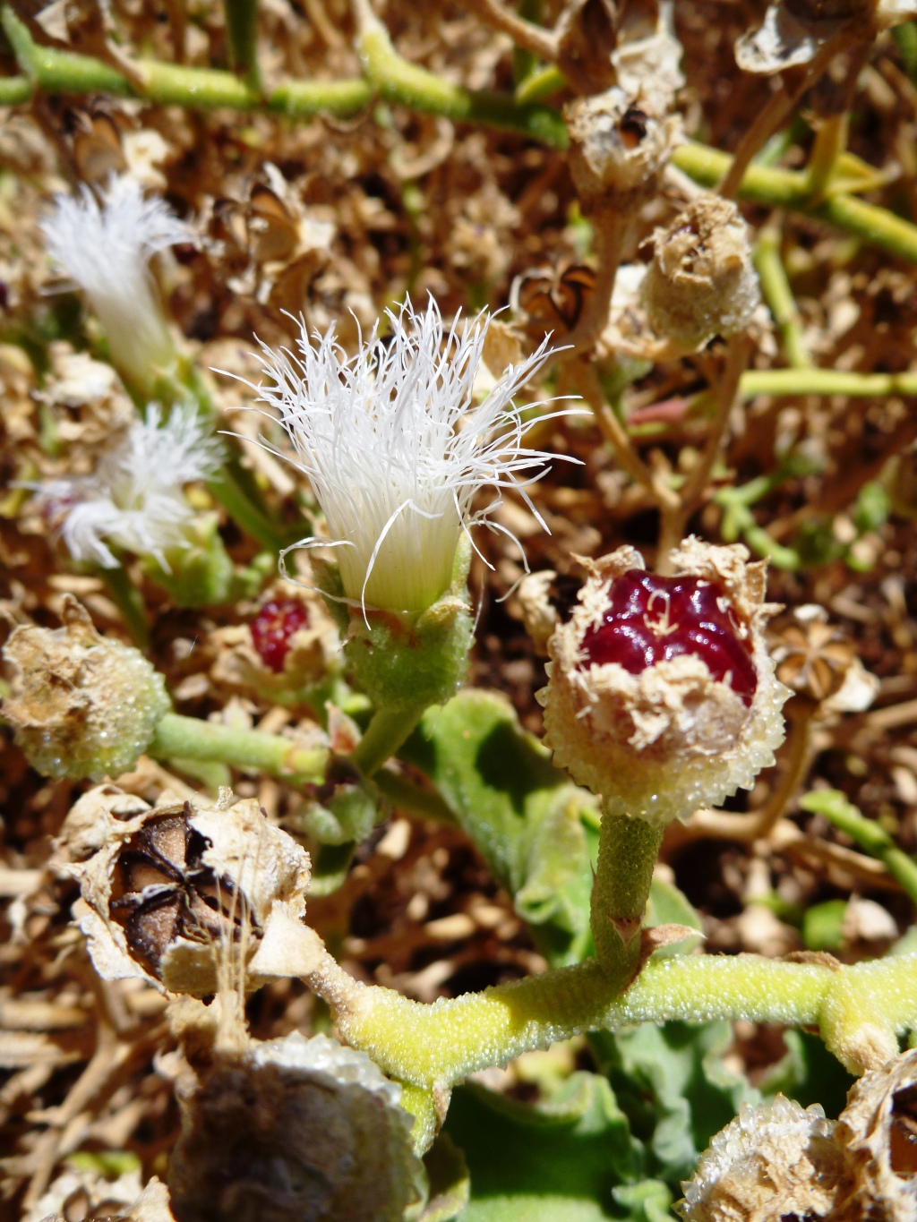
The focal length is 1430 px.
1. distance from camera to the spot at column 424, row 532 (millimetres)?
67 mm
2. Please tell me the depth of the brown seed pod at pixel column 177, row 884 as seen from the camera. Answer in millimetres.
60 mm
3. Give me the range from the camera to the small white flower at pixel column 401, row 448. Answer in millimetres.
66 mm
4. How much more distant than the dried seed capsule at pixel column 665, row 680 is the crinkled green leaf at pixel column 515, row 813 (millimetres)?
25 mm
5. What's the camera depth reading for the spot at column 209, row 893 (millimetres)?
60 mm
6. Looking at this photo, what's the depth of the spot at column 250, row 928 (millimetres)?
59 mm
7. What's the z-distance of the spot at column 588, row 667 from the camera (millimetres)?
57 mm
